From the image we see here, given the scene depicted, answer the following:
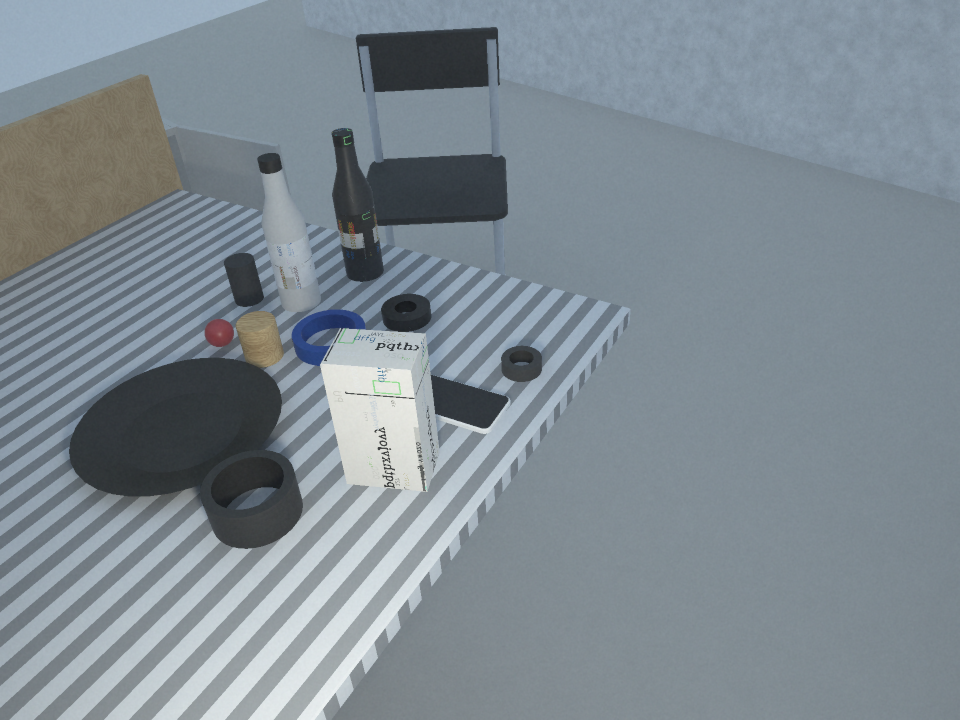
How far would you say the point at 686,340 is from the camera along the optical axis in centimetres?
245.6

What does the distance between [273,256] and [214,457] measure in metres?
0.328

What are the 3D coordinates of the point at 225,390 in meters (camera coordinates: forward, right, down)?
(1.021, -0.331, 0.040)

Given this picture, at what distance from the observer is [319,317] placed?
3.658 feet

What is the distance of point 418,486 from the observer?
0.865 metres

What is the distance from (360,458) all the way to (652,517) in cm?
121.2

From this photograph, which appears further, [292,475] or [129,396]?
[129,396]

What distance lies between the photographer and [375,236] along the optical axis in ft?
3.940

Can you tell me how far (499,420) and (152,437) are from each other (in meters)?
0.425

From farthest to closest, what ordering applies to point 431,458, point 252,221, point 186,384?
point 252,221 > point 186,384 > point 431,458

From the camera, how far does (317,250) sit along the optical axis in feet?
4.323

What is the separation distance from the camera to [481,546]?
1858 millimetres

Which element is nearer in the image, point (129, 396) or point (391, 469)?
point (391, 469)

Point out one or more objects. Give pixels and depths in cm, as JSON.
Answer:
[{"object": "ball", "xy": [219, 332], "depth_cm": 108.4}, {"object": "plate", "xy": [174, 426], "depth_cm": 97.3}]

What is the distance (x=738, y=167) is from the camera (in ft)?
11.253

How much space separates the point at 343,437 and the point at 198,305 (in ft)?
1.607

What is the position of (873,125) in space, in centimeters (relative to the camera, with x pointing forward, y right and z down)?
(317.1, 159.2, -94.9)

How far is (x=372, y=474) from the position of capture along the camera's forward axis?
34.12 inches
